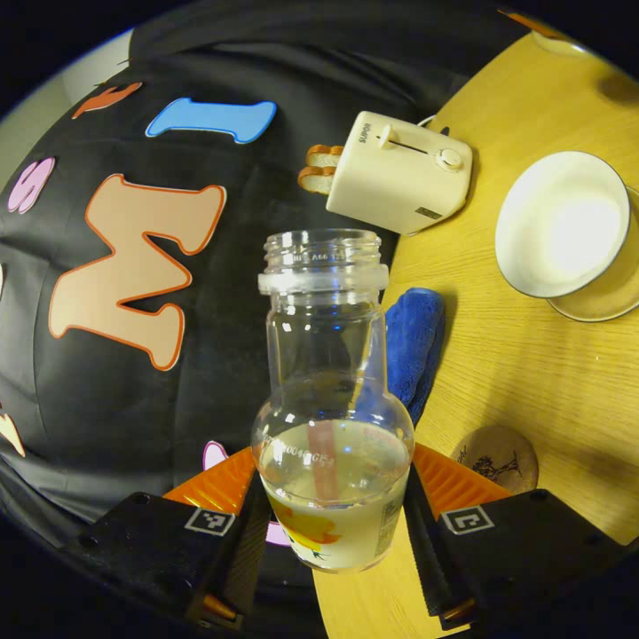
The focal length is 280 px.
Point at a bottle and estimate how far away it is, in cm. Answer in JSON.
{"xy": [332, 433], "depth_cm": 8.6}
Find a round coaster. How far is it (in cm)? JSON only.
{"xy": [493, 451], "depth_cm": 21.2}
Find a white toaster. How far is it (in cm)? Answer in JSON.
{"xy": [403, 171], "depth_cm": 30.0}
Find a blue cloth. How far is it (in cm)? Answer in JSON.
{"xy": [411, 380], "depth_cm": 35.0}
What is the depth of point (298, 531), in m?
0.088
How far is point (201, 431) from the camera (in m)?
0.538
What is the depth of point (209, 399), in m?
0.533
